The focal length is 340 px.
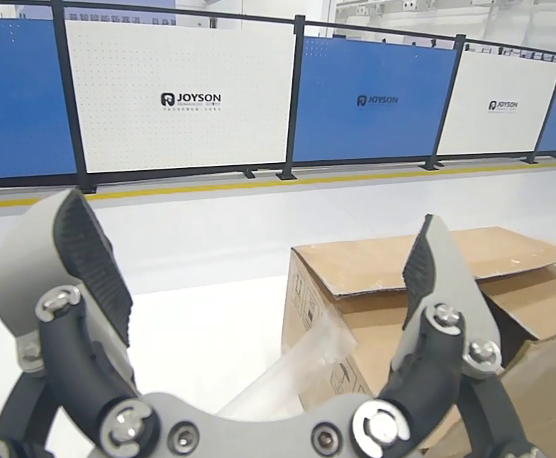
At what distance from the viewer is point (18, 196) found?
2084 mm

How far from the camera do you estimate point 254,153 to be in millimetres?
2596

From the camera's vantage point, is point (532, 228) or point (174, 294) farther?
point (532, 228)

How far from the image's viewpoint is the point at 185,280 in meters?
1.567

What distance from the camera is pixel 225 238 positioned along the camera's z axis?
1.919m

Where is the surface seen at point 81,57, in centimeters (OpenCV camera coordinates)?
(-118.1, -103.5, 185.9)

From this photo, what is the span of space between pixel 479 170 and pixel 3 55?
3948mm

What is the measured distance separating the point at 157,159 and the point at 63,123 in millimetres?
636

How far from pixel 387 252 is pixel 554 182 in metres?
3.844

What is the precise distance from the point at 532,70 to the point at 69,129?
4.028 metres

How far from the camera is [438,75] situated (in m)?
2.828

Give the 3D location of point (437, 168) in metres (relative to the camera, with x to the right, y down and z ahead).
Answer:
(1.545, -0.592, 3.336)

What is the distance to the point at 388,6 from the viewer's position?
6.874 metres

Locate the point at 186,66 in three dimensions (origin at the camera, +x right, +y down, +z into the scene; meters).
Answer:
(-0.594, -1.070, 2.102)

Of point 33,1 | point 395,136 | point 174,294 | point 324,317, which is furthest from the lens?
point 395,136

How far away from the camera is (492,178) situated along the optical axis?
3236 millimetres

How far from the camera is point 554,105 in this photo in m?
3.494

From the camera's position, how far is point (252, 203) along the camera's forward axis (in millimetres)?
2327

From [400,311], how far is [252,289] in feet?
0.968

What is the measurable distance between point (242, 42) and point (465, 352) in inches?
96.36

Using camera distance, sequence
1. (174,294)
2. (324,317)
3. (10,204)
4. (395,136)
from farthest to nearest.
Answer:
(395,136)
(10,204)
(174,294)
(324,317)

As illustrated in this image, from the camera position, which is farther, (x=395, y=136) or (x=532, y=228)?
(x=395, y=136)

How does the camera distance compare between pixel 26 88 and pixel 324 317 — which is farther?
pixel 26 88
